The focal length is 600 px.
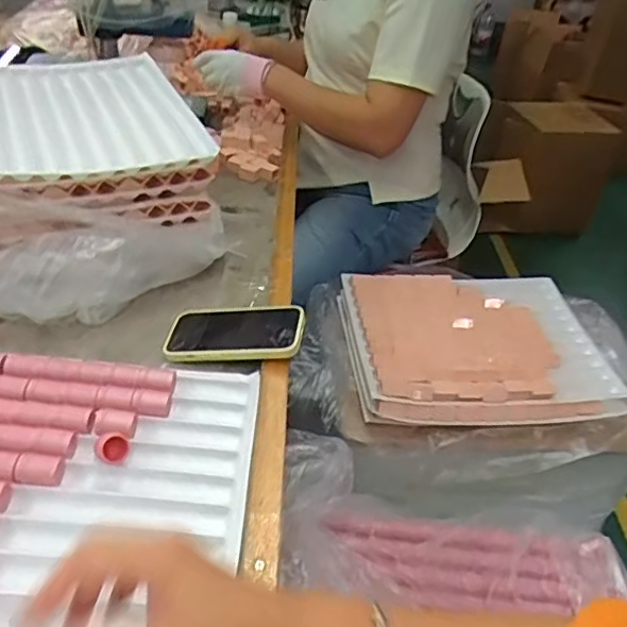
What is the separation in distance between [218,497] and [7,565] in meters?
0.165

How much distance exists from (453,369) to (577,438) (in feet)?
0.678

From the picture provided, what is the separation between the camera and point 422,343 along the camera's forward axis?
957 mm

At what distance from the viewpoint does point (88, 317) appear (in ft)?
2.236

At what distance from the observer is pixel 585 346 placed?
1.008 metres

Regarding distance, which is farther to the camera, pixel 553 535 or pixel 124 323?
pixel 553 535

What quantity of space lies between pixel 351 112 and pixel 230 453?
0.678 meters

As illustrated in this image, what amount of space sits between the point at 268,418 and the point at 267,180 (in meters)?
0.550

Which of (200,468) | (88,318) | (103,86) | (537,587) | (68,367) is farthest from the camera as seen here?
(103,86)

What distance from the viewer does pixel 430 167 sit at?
1.211m

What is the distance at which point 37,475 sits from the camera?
0.503m

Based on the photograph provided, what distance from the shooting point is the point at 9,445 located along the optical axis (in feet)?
1.696

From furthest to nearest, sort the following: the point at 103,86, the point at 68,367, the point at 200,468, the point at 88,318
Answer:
the point at 103,86
the point at 88,318
the point at 68,367
the point at 200,468

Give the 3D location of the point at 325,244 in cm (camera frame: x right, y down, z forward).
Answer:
(2.2, -12.6, 110.6)

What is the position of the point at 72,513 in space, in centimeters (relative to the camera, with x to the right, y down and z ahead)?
(-19.6, 16.3, 48.7)

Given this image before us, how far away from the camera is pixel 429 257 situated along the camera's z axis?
4.257 ft

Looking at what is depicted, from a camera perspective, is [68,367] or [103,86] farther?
[103,86]

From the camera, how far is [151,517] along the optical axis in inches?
19.43

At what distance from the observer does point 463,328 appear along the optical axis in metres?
1.002

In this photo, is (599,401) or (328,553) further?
(599,401)

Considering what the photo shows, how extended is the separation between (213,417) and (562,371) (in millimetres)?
597

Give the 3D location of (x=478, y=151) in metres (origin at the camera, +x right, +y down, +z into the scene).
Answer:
(0.578, -0.568, 2.123)

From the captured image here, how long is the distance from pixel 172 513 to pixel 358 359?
1.638ft
